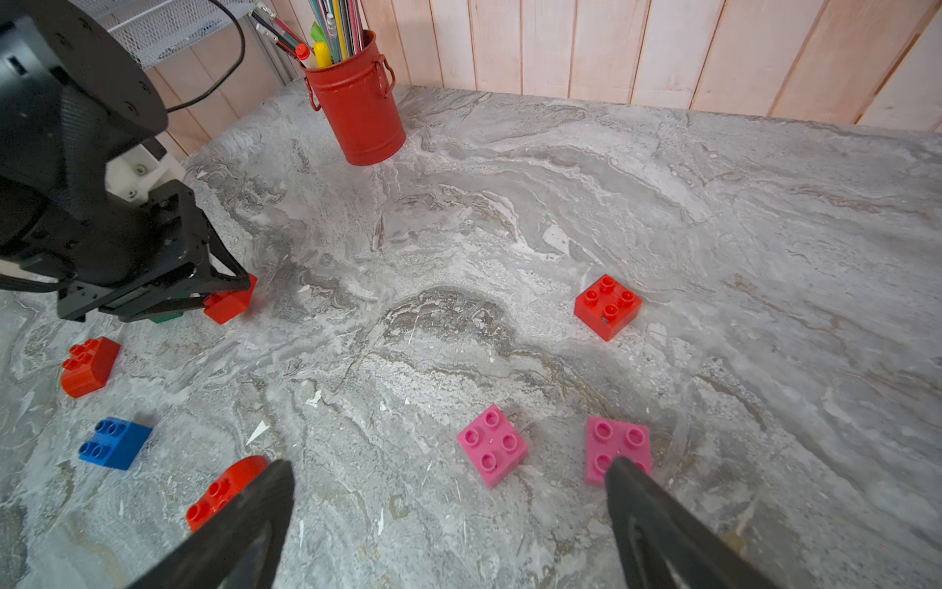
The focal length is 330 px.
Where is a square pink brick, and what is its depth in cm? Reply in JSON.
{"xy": [492, 442], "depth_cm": 20.4}
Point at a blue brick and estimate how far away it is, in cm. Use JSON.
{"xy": [119, 438], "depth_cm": 27.0}
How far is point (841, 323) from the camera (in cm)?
21.2
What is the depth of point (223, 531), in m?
0.068
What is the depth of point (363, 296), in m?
0.324
